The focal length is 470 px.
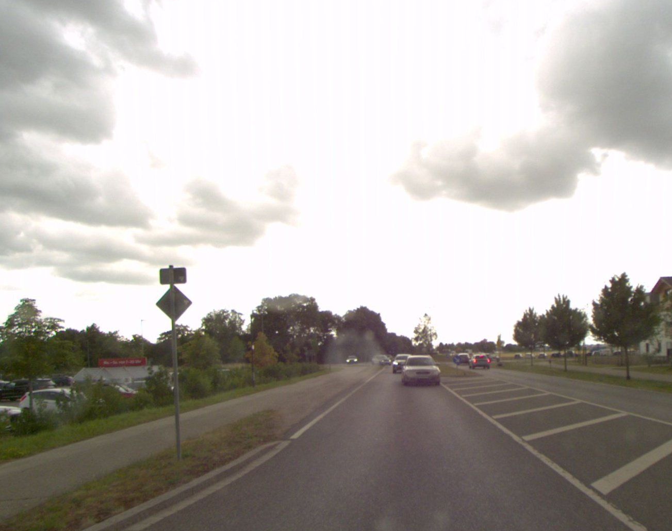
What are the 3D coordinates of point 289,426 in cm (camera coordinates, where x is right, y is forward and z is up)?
(-106, 1072, -377)

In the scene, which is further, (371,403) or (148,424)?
(371,403)

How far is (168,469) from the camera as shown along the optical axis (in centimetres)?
692

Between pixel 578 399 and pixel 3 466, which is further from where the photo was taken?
pixel 578 399

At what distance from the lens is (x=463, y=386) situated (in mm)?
20775

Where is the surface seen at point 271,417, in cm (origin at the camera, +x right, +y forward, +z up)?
(-171, 1262, -416)

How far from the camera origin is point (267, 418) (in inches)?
494

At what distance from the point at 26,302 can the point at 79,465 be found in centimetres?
1100

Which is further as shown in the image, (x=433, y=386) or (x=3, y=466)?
(x=433, y=386)

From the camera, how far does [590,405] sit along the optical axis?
12.6 m

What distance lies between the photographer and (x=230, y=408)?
16.9m

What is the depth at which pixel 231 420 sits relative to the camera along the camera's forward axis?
1347 centimetres

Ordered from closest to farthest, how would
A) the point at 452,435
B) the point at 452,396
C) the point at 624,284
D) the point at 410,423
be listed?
1. the point at 452,435
2. the point at 410,423
3. the point at 452,396
4. the point at 624,284

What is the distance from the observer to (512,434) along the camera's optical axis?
8.36 metres

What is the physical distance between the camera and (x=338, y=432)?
9.51 metres

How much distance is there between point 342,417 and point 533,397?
7674mm

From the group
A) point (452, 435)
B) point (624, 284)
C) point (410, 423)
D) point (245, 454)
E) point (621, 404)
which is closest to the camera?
point (245, 454)

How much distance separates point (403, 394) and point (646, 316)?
60.8 feet

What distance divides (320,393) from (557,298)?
28.5 metres

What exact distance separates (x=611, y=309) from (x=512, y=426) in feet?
71.4

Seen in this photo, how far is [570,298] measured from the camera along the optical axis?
3965 centimetres

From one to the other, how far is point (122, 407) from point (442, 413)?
13.4 meters

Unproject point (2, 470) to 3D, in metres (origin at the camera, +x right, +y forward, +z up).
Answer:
(-5.81, 8.60, -3.67)
